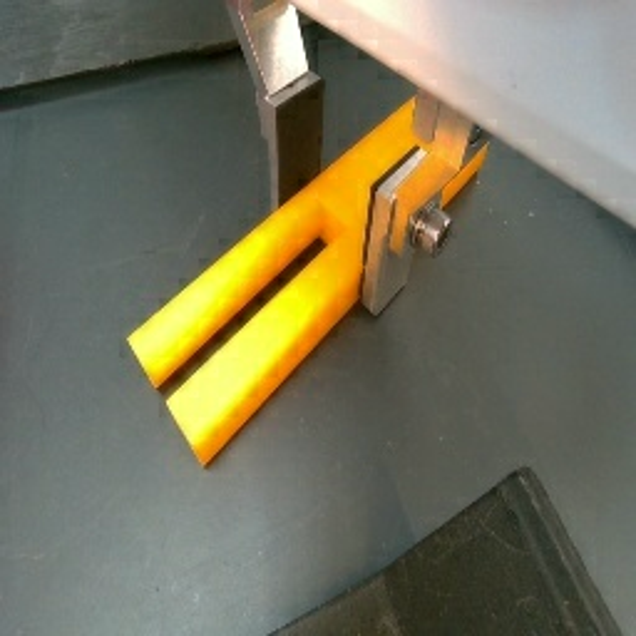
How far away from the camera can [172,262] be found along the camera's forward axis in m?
0.150

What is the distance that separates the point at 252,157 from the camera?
17.8 cm

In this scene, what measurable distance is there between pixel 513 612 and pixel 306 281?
3.30 inches

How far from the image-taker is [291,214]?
0.149m

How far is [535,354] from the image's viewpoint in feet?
0.438

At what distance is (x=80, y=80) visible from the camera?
0.198 m

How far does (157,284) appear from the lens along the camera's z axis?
0.478 feet

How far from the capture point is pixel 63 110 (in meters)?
0.194

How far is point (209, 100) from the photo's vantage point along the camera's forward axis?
0.198m

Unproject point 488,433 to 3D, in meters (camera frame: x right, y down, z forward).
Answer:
(0.055, 0.026, 0.121)

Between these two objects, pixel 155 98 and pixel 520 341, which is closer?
pixel 520 341

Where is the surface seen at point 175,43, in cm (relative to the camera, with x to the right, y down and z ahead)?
(-7.1, -10.9, 20.2)

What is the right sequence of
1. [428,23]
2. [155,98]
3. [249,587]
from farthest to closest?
1. [155,98]
2. [249,587]
3. [428,23]

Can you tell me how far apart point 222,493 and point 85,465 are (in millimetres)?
42

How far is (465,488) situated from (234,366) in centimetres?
7.3

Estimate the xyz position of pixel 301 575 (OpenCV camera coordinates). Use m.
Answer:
(-0.002, 0.051, 0.103)

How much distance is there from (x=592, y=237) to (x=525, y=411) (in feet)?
0.245

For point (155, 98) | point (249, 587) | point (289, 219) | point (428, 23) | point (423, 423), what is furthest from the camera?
point (155, 98)

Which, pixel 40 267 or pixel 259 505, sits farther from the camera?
pixel 40 267

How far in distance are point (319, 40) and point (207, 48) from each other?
0.064 metres

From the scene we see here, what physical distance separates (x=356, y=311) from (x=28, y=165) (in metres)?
0.157

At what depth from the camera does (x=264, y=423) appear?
122 mm

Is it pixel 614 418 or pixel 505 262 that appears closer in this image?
pixel 614 418
